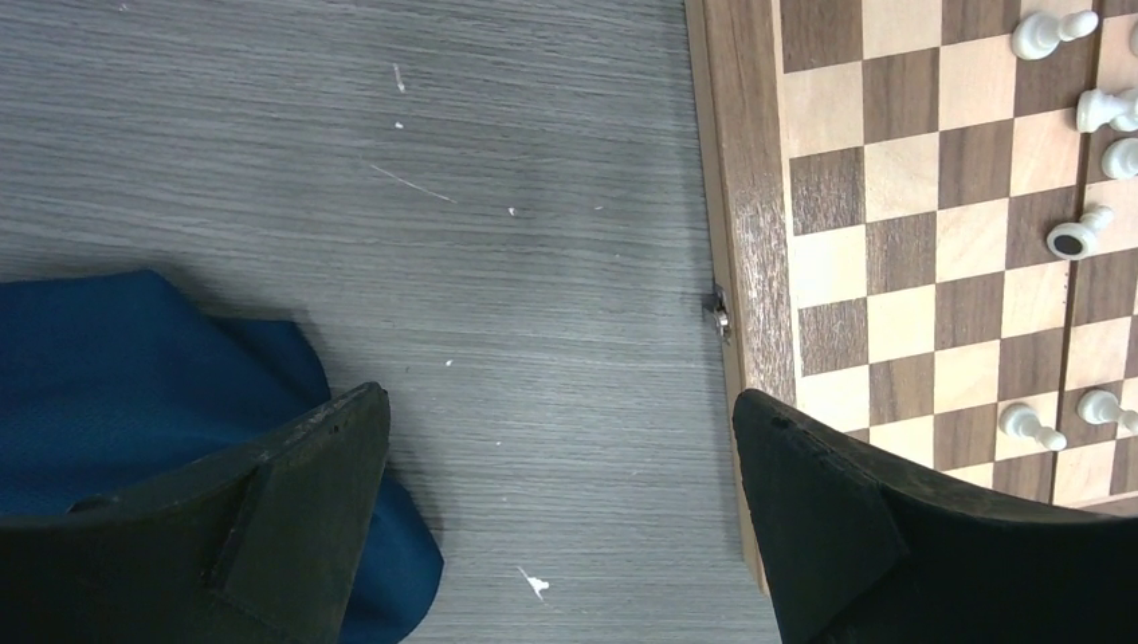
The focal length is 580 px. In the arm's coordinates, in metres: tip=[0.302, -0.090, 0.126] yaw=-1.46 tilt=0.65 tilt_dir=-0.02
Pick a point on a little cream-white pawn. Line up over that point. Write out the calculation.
Little cream-white pawn: pixel (1103, 108)
Going straight down, the gripper lands at: (537, 308)
Gap right in the image ≈ 0.215 m
Gap up in the image ≈ 0.081 m
Image right, in the arm's axes = (cos(yaw), sin(yaw)) = (cos(-1.46), sin(-1.46)) = (0.111, -0.994)
Image up, in the arm's axes = (-sin(yaw), cos(yaw)) = (0.994, 0.111)
Move = gap right · image right + gap up · image up = 0.215 · (0.111, -0.994) + 0.081 · (0.994, 0.111) = (0.104, -0.205) m
New position = tip + move = (0.302, -0.090) + (0.104, -0.205) = (0.406, -0.295) m
Length of the move = √(0.104² + (-0.205)²) = 0.230 m
Lined up before moving (within 0.02 m)? 0.230 ≥ 0.02, so no
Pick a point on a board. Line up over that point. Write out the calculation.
Board: pixel (898, 168)
Going straight down, the gripper lands at: (537, 308)
Gap right in the image ≈ 0.141 m
Gap up in the image ≈ 0.059 m
Image right, in the arm's axes = (cos(yaw), sin(yaw)) = (cos(-1.46), sin(-1.46)) = (0.111, -0.994)
Image up, in the arm's axes = (-sin(yaw), cos(yaw)) = (0.994, 0.111)
Move = gap right · image right + gap up · image up = 0.141 · (0.111, -0.994) + 0.059 · (0.994, 0.111) = (0.074, -0.134) m
New position = tip + move = (0.302, -0.090) + (0.074, -0.134) = (0.376, -0.224) m
Length of the move = √(0.074² + (-0.134)²) = 0.153 m
Lined up before moving (within 0.02 m)? 0.153 ≥ 0.02, so no
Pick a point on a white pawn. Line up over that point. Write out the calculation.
White pawn: pixel (1021, 425)
Going straight down, the gripper lands at: (537, 308)
Gap right in the image ≈ 0.214 m
Gap up in the image ≈ -0.052 m
Image right, in the arm's axes = (cos(yaw), sin(yaw)) = (cos(-1.46), sin(-1.46)) = (0.111, -0.994)
Image up, in the arm's axes = (-sin(yaw), cos(yaw)) = (0.994, 0.111)
Move = gap right · image right + gap up · image up = 0.214 · (0.111, -0.994) + (-0.052) · (0.994, 0.111) = (-0.028, -0.218) m
New position = tip + move = (0.302, -0.090) + (-0.028, -0.218) = (0.274, -0.308) m
Length of the move = √((-0.028)² + (-0.218)²) = 0.220 m
Lined up before moving (within 0.02 m)? 0.220 ≥ 0.02, so no
